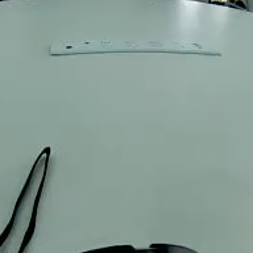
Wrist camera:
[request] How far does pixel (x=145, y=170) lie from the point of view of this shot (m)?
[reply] 0.219 m from the camera.
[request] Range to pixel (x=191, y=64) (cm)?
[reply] Its depth is about 42.1 cm.
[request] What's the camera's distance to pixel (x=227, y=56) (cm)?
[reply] That's 48.4 cm.
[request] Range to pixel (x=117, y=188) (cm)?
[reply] The depth is 20.1 cm.
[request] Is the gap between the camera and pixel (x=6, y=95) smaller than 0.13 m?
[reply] no
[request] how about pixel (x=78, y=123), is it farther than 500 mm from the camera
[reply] no
